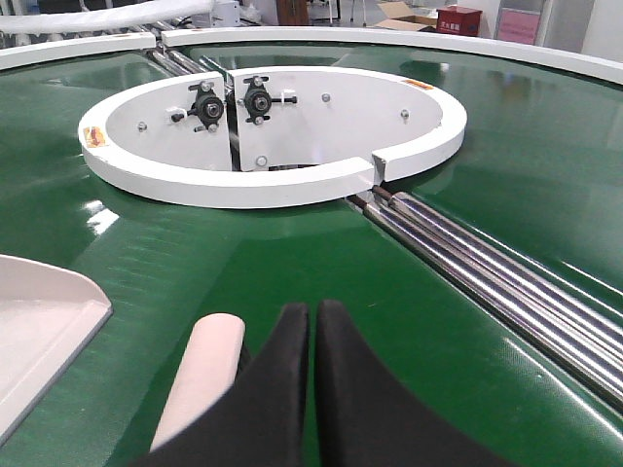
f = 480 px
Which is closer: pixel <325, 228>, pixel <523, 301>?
Of pixel <325, 228> and pixel <523, 301>, nearest the camera position is pixel <523, 301>.
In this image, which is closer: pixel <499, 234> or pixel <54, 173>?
Measured from the camera, the closer of pixel <499, 234> and pixel <54, 173> is pixel <499, 234>.
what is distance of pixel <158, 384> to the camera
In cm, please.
Pixel <158, 384> lies at roughly 36.8 centimeters from the camera.
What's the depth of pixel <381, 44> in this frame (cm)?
The estimated depth of pixel <381, 44> from the camera is 152.1 centimeters.
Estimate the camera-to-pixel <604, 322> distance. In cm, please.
The estimated depth of pixel <604, 322> from the camera is 43.2 centimeters.
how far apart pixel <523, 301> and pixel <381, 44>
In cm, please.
Taking depth into account, pixel <523, 301> and pixel <381, 44> are 123.5 centimeters apart.
